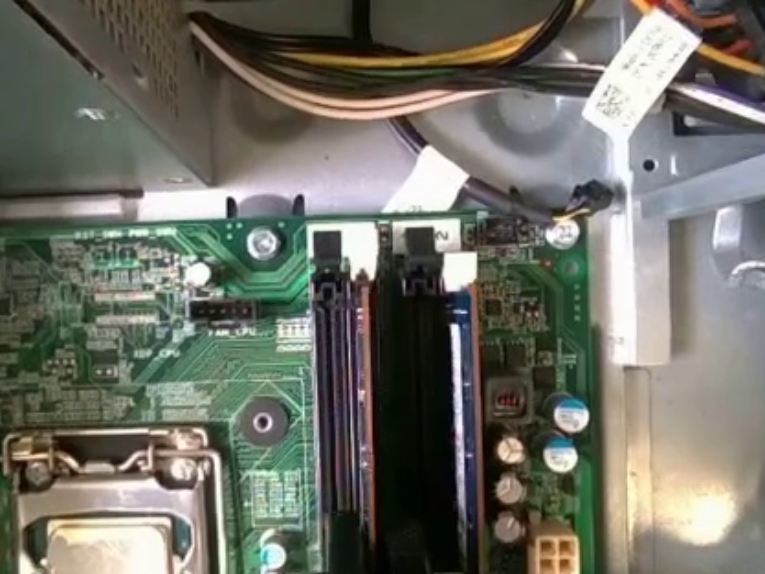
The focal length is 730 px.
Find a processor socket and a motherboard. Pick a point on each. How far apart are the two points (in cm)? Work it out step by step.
Processor socket: pixel (116, 508), depth ≈ 17.4 cm
Motherboard: pixel (6, 435), depth ≈ 17.9 cm
Gap in the image plane ≈ 3.3 cm
Depth gap = 17.9 − 17.4 = 0.5 cm
Total distance = √(gap in the image plane² + depth gap²) = √(3.3² + 0.5²) = 3.3 cm
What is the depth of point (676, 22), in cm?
14.4
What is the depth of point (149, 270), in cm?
17.8
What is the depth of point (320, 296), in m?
0.16
